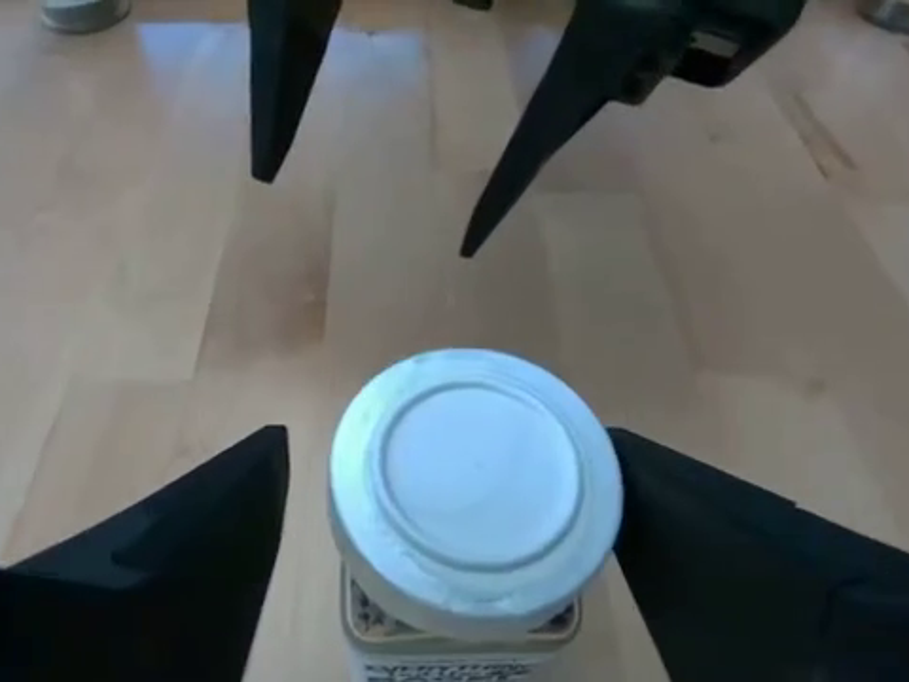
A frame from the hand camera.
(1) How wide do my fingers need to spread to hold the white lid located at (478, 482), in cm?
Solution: Approximately 4.4 cm
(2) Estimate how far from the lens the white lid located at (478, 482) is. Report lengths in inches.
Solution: Approximately 3.7 in
